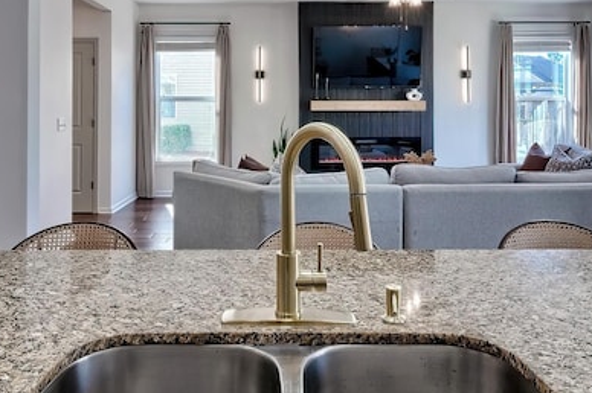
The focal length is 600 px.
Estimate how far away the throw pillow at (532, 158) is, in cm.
586.7
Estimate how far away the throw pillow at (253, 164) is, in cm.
471.5
